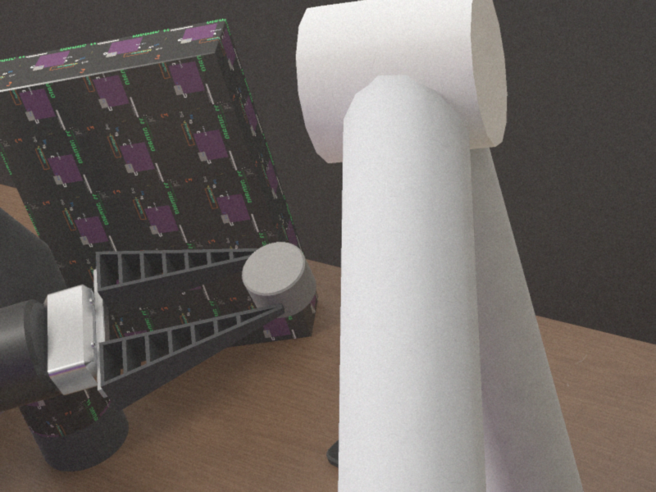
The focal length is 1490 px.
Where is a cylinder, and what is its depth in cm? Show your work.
Position in the image: (280, 278)
Edges: (262, 246), (296, 313)
Apparent size = √((296 − 262)² + (313 − 246)²) = 75 px
Real size ≈ 4.6 cm
Distance from the camera = focal length × real size ÷ apparent size = 1490 × 4.6 ÷ 75 = 91.4 cm
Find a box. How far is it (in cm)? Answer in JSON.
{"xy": [148, 164], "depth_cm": 120.1}
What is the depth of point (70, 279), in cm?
128.3
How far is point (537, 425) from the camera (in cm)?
67.1
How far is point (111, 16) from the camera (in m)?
1.853
